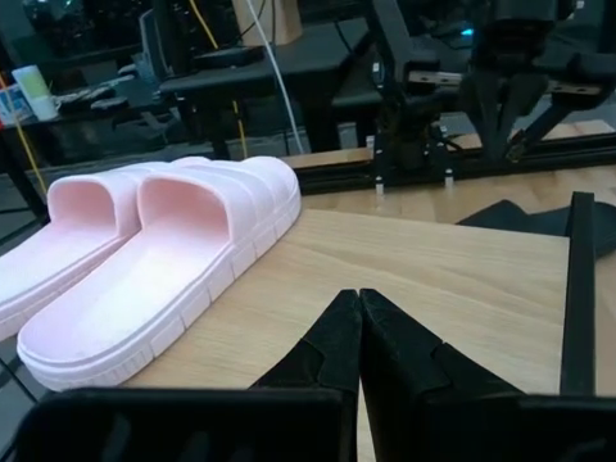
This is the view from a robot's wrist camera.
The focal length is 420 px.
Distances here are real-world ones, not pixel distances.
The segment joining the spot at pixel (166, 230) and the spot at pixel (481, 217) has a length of 34 cm.
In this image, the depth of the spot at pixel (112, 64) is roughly 322 cm.
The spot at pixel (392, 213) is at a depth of 61 cm.
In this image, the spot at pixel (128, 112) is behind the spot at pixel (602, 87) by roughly 160 cm.
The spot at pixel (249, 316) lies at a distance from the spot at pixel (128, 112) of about 198 cm.
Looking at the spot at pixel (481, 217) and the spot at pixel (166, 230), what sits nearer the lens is the spot at pixel (166, 230).
